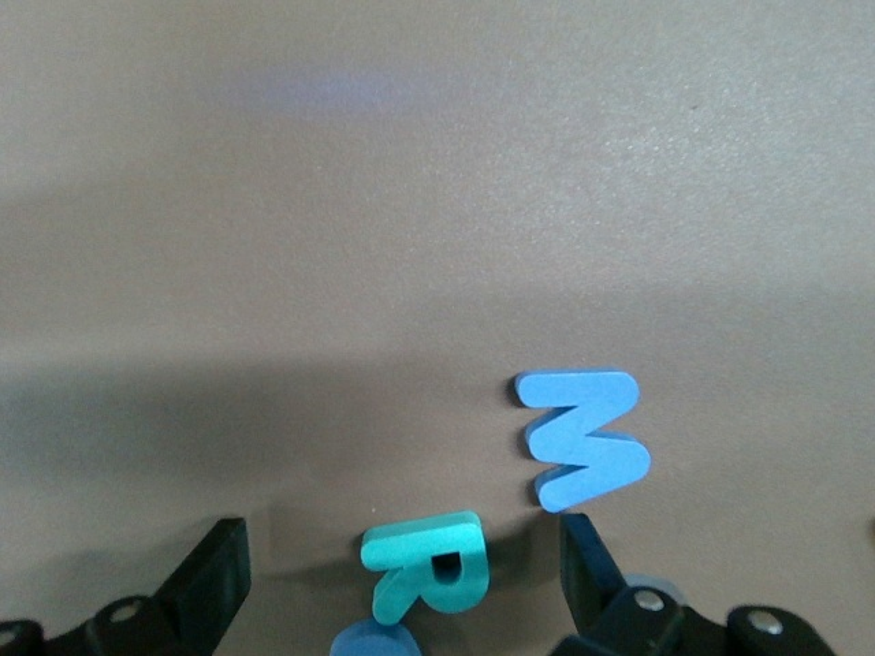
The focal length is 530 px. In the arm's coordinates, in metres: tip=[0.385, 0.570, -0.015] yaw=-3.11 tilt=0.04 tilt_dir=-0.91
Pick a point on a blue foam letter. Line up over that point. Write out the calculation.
Blue foam letter: at (417, 547)
Where the gripper would land: (405, 522)
Offset right in the image ≈ 0.005 m
Offset up in the image ≈ 0.002 m
Image right, in the arm's axes = (cos(yaw), sin(yaw)) = (cos(-3.11), sin(-3.11)) = (-1.000, -0.032)
Image up, in the arm's axes = (-sin(yaw), cos(yaw)) = (0.032, -1.000)
Move = offset right * image right + offset up * image up = 0.005 * (-1.000, -0.032) + 0.002 * (0.032, -1.000) = (-0.005, -0.002) m
Goal = tip + move = (0.385, 0.570) + (-0.005, -0.002) = (0.380, 0.568) m
Distance to move = sqrt((-0.005)^2 + (-0.002)^2) = 0.005 m
Lined up to begin with (within 0.02 m)? 0.005 < 0.02, so yes
